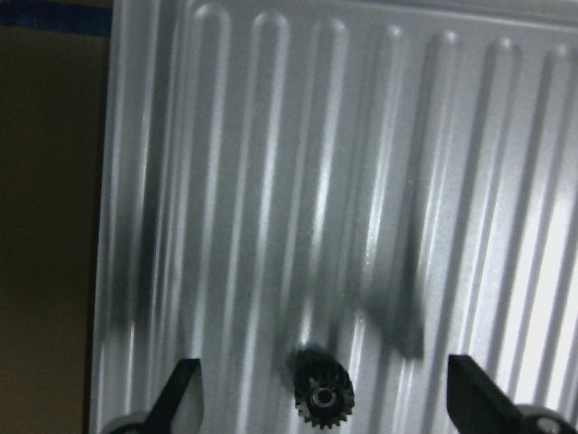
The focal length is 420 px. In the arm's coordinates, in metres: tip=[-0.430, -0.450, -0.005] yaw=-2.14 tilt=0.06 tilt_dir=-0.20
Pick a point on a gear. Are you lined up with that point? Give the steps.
Gear: at (323, 389)
Going straight down, the gripper lands at: (321, 368)
Offset right in the picture ≈ 0.001 m
Offset up in the picture ≈ -0.005 m
Picture right, in the arm's axes = (cos(yaw), sin(yaw)) = (cos(-2.14), sin(-2.14)) = (-0.539, -0.842)
Picture up, in the arm's axes = (-sin(yaw), cos(yaw)) = (0.842, -0.539)
Move = offset right × picture right + offset up × picture up = 0.001 × (-0.539, -0.842) + (-0.005) × (0.842, -0.539) = (-0.005, 0.002) m
New position = tip + move = (-0.430, -0.450) + (-0.005, 0.002) = (-0.435, -0.448) m
Distance to move = √((-0.005)² + 0.002²) = 0.005 m
Lined up (within 0.02 m)? 0.005 < 0.02, so yes
